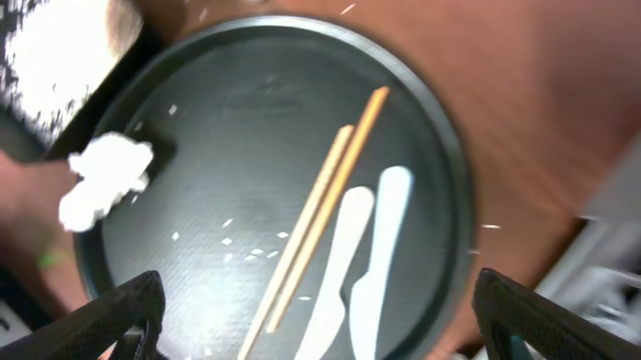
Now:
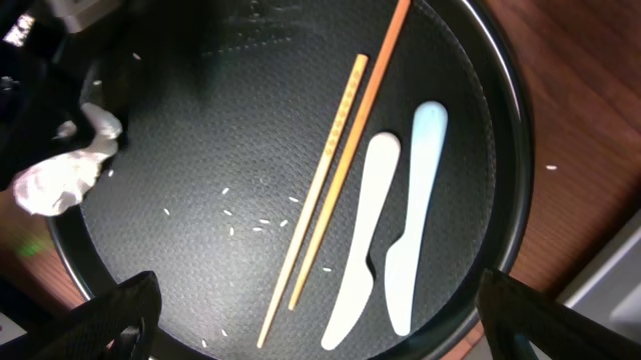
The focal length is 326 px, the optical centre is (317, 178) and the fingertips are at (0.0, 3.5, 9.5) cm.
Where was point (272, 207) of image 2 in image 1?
[264, 240]
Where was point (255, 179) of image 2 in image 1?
[254, 215]
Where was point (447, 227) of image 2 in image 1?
[408, 270]
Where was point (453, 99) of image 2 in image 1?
[415, 166]
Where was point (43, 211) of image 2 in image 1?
[75, 227]
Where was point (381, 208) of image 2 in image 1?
[355, 249]
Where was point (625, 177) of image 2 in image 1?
[547, 238]
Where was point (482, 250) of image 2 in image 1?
[435, 291]
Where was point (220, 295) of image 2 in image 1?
[210, 315]
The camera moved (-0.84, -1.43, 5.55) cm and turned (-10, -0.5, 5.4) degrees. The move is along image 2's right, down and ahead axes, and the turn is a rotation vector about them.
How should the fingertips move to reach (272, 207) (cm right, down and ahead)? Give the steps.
In image 1: (264, 240)
Lens distortion: small
With the camera's turn undone = (264, 240) rotated by (10, 0.5, -5.4) degrees = (271, 187)
Shift in y = 187 - 207 = -20 px
Pixels from centre = 187 - 178 = 9 px
Depth = (focal length * move down - pixels from centre * move ahead) / shift = (326 * (-1.43) - 9 * 5.55) / (-20) = (-466.18 - 49.95) / (-20) = -516.13 / (-20) = 25.8 cm
Right of the camera = (x - centre x) * depth / focal length = (272 - 317) * 25.8 / 326 = -3.6 cm
Down from the camera = (y - centre y) * depth / focal length = (207 - 178) * 25.8 / 326 = 2.3 cm
From the fingertips = (right, down, depth) - fingertips = (-3.6, 2.3, 25.8) - (0.0, 3.5, 9.5) = (-3.6, -1.2, 16.3) cm
Is that point where the fingertips would close? no
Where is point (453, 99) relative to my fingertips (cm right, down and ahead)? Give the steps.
In image 1: (415, 166)
Lens distortion: small
With the camera's turn undone = (415, 166) rotated by (10, 0.5, -5.4) degrees = (416, 98)
Shift in x = 416 - 453 = -37 px
Pixels from centre = 416 - 317 = 99 px
Depth = (focal length * move right - pixels from centre * move ahead) / shift = (326 * (-0.84) - 99 * 5.55) / (-37) = (-273.84 - 549.45) / (-37) = -823.29 / (-37) = 22.3 cm
Right of the camera = (x - centre x) * depth / focal length = (453 - 317) * 22.3 / 326 = 9.3 cm
Down from the camera = (y - centre y) * depth / focal length = (99 - 178) * 22.3 / 326 = -5.4 cm
From the fingertips = (right, down, depth) - fingertips = (9.3, -5.4, 22.3) - (0.0, 3.5, 9.5) = (9.3, -8.9, 12.8) cm
Is that point where the fingertips would close? no
